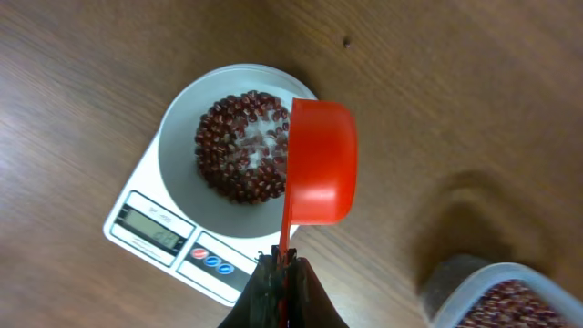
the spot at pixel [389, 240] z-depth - 31.2 centimeters.
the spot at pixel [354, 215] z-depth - 30.6 centimeters.
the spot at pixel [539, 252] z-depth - 32.4 centimeters.
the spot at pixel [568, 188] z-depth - 31.4 centimeters.
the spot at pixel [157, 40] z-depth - 27.0 centimeters.
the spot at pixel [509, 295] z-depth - 27.6 centimeters.
